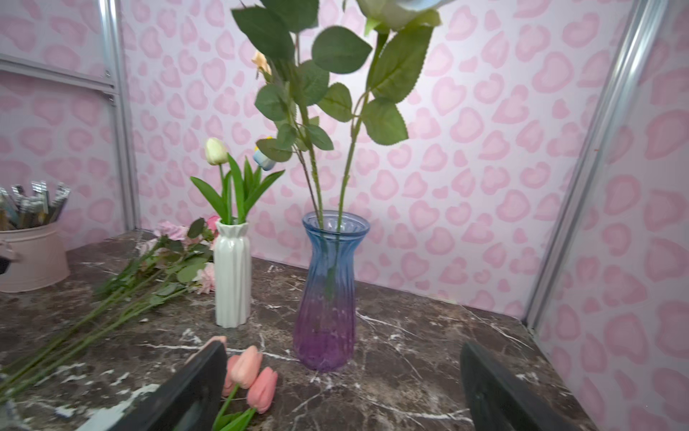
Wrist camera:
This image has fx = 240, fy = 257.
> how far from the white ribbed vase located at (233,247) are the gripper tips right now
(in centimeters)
~35.4 centimeters
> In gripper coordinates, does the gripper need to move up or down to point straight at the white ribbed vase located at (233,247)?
down
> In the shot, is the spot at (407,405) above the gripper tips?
no
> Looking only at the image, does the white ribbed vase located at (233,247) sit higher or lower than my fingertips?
higher
